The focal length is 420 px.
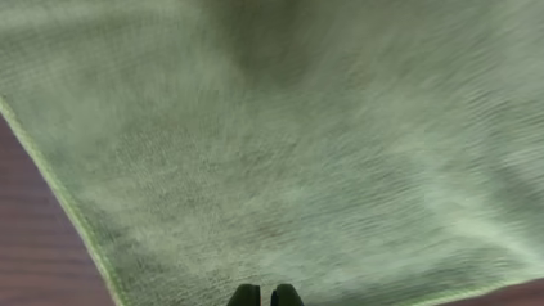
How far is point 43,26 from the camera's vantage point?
116 millimetres

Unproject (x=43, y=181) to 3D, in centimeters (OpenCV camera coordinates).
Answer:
(-7.9, 1.0, 14.1)

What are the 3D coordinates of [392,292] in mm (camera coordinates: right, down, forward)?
(50, 58, 173)

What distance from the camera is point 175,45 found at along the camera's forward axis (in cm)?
12.1

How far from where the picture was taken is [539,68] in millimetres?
128

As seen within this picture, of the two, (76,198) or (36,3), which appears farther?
(76,198)

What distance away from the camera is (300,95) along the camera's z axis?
12.9 cm

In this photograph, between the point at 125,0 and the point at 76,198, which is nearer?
the point at 125,0

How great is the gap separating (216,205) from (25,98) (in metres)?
0.070

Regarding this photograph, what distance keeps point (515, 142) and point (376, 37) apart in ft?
0.202

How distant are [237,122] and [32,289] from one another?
0.113 meters

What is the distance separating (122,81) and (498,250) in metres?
0.149

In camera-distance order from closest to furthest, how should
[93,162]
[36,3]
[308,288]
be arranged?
[36,3]
[93,162]
[308,288]

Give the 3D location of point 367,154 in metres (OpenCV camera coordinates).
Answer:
(0.032, 0.001, 0.141)

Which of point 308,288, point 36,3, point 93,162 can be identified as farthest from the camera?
point 308,288

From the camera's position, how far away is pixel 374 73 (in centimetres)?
12.7

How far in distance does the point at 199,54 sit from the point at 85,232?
0.266 ft

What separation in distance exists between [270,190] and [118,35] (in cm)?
7.0

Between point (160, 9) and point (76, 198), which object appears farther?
point (76, 198)

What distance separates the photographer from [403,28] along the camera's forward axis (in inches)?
4.75

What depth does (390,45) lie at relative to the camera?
0.123 metres

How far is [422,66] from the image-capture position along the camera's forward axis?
126 millimetres

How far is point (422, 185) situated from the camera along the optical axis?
14.7 cm
